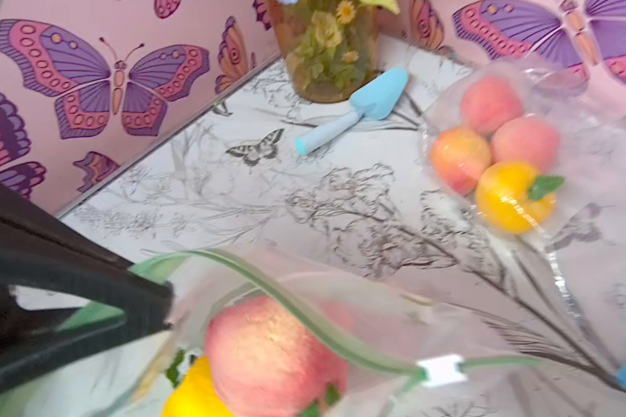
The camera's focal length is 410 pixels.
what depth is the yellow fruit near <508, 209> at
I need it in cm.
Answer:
40.8 cm
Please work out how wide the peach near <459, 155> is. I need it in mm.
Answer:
60 mm
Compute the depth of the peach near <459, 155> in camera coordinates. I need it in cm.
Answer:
44.3 cm
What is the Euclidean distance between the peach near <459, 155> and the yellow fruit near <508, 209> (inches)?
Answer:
3.0 in
